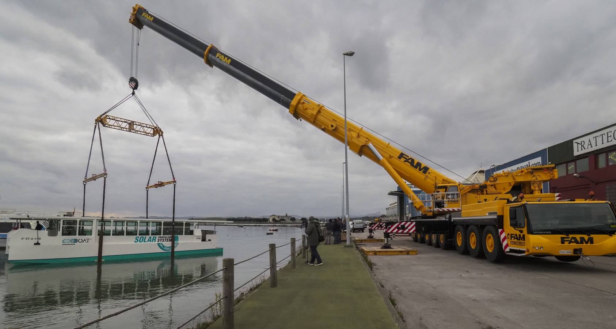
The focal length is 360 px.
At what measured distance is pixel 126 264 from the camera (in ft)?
84.4

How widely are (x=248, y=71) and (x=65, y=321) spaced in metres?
14.2

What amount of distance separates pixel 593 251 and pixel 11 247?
3109 cm

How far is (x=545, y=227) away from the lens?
10.5 metres

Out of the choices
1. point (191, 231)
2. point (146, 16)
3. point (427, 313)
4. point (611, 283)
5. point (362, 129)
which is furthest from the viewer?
point (191, 231)

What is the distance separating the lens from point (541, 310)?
6184 millimetres

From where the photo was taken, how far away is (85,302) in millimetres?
13078

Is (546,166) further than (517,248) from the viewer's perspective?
Yes

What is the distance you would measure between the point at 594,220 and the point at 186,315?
12102 mm

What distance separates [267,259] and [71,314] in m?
14.0

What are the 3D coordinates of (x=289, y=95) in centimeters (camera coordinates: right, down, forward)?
(-99, -370, 1922)

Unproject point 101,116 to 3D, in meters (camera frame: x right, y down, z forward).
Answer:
(-13.43, -3.15, 23.28)

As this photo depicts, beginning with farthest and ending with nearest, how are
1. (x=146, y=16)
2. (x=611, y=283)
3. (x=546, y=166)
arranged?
(x=146, y=16) → (x=546, y=166) → (x=611, y=283)

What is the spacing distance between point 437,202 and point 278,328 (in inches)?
565

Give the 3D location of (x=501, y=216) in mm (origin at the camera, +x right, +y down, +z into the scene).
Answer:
(6446, 1735, 11914)

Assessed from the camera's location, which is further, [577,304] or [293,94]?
[293,94]

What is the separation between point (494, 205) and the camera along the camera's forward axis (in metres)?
12.3

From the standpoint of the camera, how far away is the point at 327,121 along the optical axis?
1892cm

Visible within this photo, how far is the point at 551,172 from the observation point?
14.3 meters

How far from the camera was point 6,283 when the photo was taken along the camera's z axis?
700 inches

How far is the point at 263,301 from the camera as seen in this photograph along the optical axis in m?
6.61

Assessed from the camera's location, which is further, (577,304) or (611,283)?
(611,283)

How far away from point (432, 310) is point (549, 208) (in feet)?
22.8
